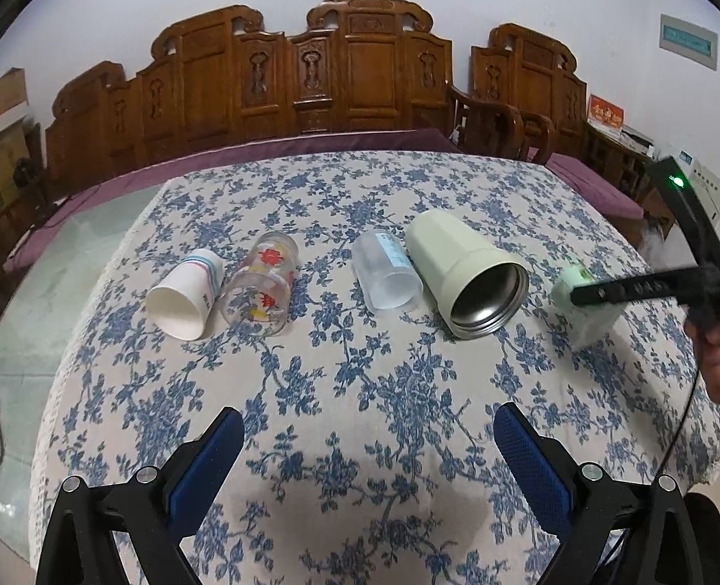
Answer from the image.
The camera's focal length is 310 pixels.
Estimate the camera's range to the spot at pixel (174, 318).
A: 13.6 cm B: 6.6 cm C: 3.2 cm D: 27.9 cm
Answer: D
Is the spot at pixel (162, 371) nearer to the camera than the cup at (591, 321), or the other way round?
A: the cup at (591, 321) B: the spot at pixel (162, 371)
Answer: A
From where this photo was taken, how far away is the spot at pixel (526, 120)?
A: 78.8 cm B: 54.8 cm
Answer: A
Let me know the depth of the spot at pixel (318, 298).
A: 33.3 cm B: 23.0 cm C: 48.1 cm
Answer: A
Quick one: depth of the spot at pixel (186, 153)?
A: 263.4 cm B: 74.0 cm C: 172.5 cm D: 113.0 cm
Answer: D
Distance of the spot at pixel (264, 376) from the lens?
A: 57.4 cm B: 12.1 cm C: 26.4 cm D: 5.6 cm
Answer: C
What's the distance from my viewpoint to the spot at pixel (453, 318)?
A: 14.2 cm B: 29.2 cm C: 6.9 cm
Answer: B
